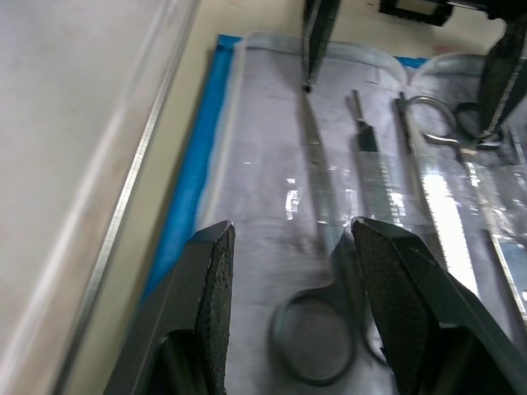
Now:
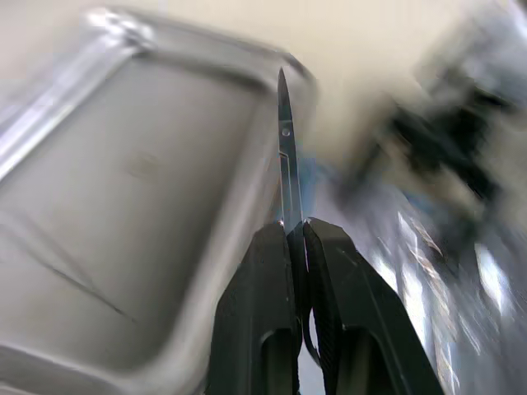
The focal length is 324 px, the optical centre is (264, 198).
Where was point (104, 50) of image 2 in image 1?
out of view
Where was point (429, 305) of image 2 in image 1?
[467, 204]
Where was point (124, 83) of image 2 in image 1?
out of view
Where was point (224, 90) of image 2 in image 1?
out of view
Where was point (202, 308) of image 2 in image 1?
[68, 289]
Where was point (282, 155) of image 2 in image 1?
on the gripper
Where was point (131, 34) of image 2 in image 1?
out of view
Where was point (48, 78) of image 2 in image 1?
out of view
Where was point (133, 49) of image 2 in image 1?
out of view
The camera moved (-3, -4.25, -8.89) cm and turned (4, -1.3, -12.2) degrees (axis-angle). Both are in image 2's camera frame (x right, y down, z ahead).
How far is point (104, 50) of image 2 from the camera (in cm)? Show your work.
Same point in image 1: out of view, so can't triangulate
Depth ~ 29.8 cm
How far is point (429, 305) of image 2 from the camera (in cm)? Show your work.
Same point in image 1: (467, 204)
Lens distortion: small
Without the rotation = (467, 204) rotated by (-4, 1.3, 12.2) degrees = (471, 271)
Parallax in x = 471 - 429 = 42 px
Pixels from centre = 471 - 264 = 207 px
Depth = (focal length * move right - pixels from centre * move ahead) / parallax = (324 * (-3) - 207 * (-8.89)) / 42 = (-972 - (-1840.23)) / 42 = 868.23 / 42 = 20.7 cm
